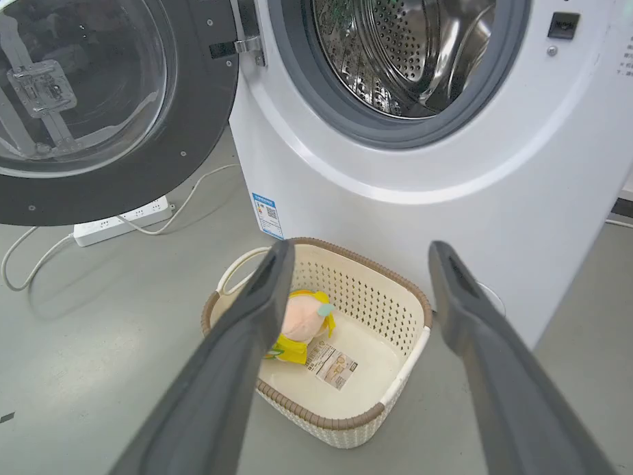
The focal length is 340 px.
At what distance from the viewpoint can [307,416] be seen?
371 millimetres

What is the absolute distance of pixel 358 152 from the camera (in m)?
0.512

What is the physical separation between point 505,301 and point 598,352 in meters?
0.232

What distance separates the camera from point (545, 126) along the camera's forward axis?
0.321 meters

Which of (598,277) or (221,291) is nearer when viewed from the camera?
(221,291)

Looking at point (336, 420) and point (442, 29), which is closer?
point (336, 420)

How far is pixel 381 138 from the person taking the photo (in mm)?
472

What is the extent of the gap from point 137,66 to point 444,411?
0.640m

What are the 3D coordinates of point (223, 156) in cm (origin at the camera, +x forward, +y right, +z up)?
(124.9, -33.2, 29.4)

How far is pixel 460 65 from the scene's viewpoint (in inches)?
26.58

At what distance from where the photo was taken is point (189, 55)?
1.536ft

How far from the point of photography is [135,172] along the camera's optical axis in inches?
20.54

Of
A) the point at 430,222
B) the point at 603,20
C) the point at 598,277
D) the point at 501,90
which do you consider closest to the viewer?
the point at 603,20

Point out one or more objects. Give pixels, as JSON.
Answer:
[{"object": "white power strip", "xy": [121, 224]}]

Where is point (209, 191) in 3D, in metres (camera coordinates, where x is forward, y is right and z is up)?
(1.069, -0.324, 0.143)

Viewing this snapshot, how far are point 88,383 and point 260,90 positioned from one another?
0.579 meters

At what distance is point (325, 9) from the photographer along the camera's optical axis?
1.710 feet

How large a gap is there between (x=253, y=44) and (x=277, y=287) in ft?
1.703
